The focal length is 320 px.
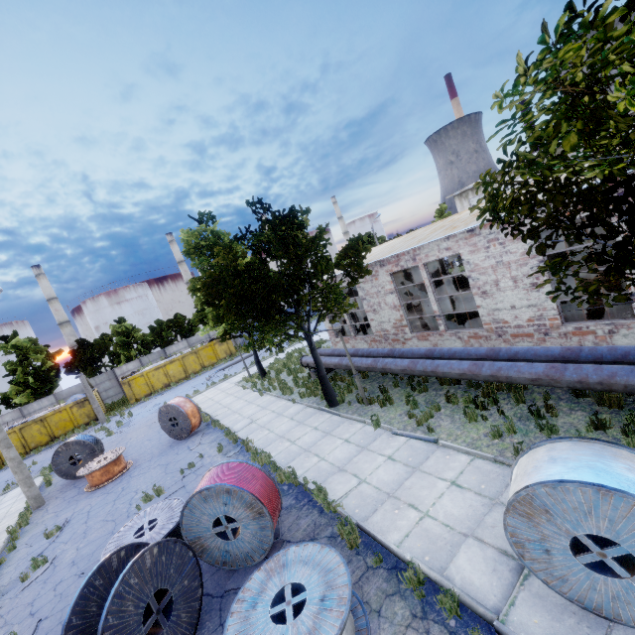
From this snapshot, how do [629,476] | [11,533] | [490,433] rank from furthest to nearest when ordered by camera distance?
[11,533] > [490,433] > [629,476]

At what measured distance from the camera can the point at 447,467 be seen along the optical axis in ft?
25.1

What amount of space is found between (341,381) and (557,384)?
941 cm

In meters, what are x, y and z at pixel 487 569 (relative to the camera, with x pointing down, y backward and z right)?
(4.06, -5.12, 2.75)

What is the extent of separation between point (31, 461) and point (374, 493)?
96.9 ft

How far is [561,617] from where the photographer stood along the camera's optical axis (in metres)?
4.26

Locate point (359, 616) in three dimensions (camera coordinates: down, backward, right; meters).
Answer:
(4.85, -5.14, 0.68)

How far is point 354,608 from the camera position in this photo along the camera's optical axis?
5.31m

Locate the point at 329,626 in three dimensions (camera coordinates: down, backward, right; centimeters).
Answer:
(427, -438, 17)

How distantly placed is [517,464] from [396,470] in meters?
3.90

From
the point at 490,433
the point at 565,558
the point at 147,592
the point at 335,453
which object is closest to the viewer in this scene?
the point at 565,558

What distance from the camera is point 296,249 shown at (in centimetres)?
1112

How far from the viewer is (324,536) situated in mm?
7043

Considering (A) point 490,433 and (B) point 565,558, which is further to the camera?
(A) point 490,433

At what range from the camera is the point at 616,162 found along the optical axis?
3.21m

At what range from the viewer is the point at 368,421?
1088 centimetres

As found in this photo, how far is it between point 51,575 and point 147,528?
164 inches

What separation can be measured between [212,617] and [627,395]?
409 inches

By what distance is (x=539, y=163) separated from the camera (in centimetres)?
352

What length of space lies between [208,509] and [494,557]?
5.51 meters

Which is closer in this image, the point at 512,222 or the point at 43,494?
the point at 512,222

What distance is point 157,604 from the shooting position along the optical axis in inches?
216

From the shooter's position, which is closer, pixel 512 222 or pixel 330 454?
pixel 512 222
